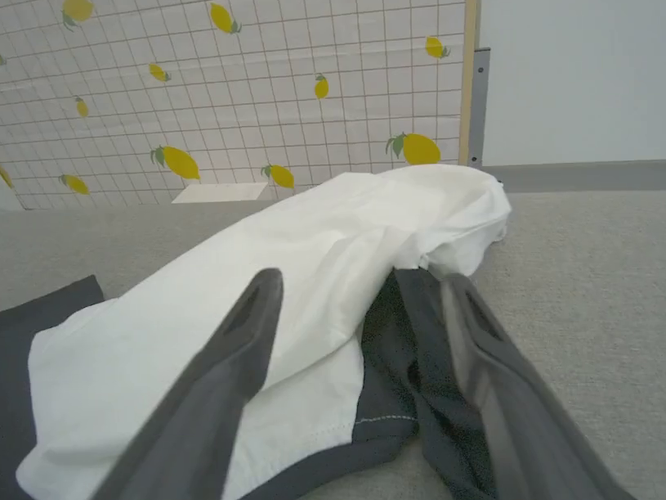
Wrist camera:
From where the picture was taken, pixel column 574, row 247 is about 30.5 cm away.
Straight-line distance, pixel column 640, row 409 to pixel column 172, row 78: 96.2 cm.
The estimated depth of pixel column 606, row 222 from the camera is 32.9 cm.
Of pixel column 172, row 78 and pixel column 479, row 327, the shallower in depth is pixel column 479, row 327.
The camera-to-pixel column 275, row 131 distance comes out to 91.0 cm.
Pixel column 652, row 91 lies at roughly 88.1 cm from the camera.
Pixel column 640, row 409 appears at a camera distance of 19.3 cm.
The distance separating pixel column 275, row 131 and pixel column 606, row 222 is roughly 72.5 cm.
